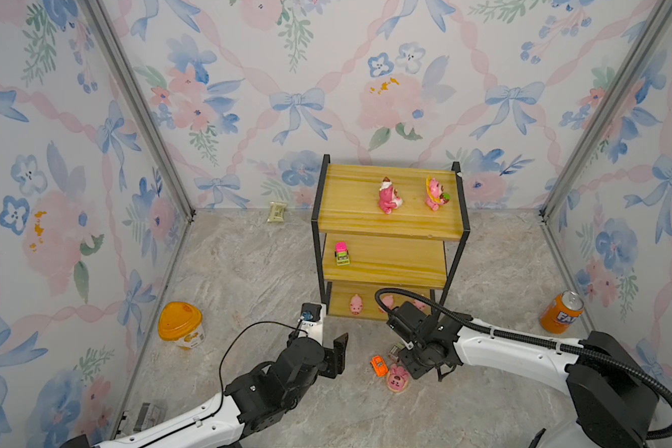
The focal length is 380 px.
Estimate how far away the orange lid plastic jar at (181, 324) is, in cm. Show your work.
Edges: (181, 301), (181, 348)
Actual span ≈ 11.0 cm
Span in the image = 348 − 301 = 47 px
Distance from the camera = focal length × actual span ÷ span in the image = 380 × 11.0 ÷ 47 = 88.9 cm
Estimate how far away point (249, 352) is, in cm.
93.0
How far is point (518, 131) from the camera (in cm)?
103.4
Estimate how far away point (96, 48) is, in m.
0.822
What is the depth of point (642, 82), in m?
0.869
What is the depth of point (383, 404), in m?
0.848
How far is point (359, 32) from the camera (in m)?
0.854
